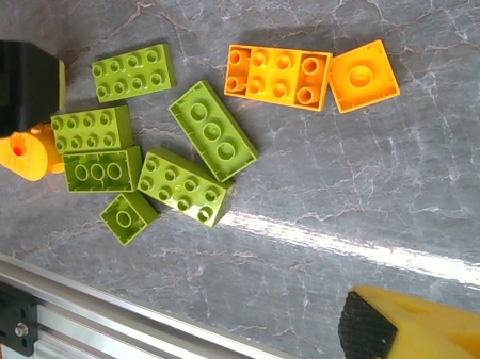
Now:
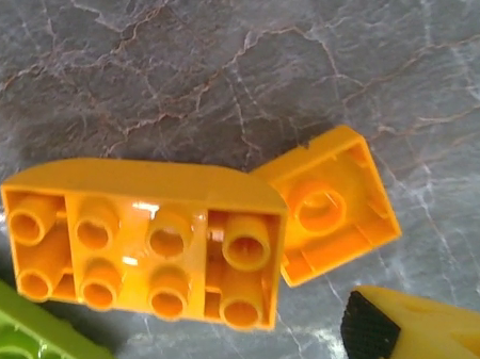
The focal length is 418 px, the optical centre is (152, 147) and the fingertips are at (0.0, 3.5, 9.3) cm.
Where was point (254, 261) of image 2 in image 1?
[312, 71]
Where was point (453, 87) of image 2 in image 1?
[447, 31]
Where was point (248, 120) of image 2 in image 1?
[337, 38]
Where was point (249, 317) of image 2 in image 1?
[308, 97]
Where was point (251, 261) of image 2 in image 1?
[311, 71]
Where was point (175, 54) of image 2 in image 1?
[309, 6]
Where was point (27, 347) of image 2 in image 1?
[220, 127]
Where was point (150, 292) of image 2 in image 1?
[273, 86]
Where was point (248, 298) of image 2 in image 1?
[309, 88]
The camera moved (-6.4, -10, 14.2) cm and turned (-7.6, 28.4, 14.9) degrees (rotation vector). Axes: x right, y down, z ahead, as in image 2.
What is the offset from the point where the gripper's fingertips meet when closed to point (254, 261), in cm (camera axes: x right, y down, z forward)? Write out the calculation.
Same point in image 1: (312, 71)
Lens distortion: small
Without the rotation = (312, 71) rotated by (7.6, -28.4, -14.9) degrees = (69, 5)
Disparity in y = 5 - 261 = -256 px
Pixels from centre = 5 - 147 = -142 px
Depth = (focal length * move down - pixels from centre * move ahead) / disparity = (418 * (-10) - (-142) * 14.2) / (-256) = (-4180 - (-2016.4)) / (-256) = -2163.6 / (-256) = 8.5 cm
Right of the camera = (x - centre x) * depth / focal length = (254 - 152) * 8.5 / 418 = 2.1 cm
Down from the camera = (y - centre y) * depth / focal length = (261 - 147) * 8.5 / 418 = 2.3 cm
From the fingertips = (right, down, depth) - fingertips = (2.1, 2.3, 8.5) - (0.0, 3.5, 9.3) = (2.1, -1.2, -0.8) cm
Would the fingertips close on that exact spot? maybe
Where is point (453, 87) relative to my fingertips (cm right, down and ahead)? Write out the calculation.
Same point in image 1: (447, 31)
Lens distortion: small
Without the rotation = (447, 31) rotated by (7.6, -28.4, -14.9) degrees = (172, -46)
Disparity in x = 172 - 453 = -281 px
Pixels from centre = 172 - 152 = 20 px
Depth = (focal length * move right - pixels from centre * move ahead) / disparity = (418 * (-6.4) - 20 * 14.2) / (-281) = (-2675.2 - 284) / (-281) = -2959.2 / (-281) = 10.5 cm
Right of the camera = (x - centre x) * depth / focal length = (453 - 152) * 10.5 / 418 = 7.6 cm
Down from the camera = (y - centre y) * depth / focal length = (87 - 147) * 10.5 / 418 = -1.5 cm
From the fingertips = (right, down, depth) - fingertips = (7.6, -1.5, 10.5) - (0.0, 3.5, 9.3) = (7.6, -5.0, 1.2) cm
Would the fingertips close on that exact spot? no
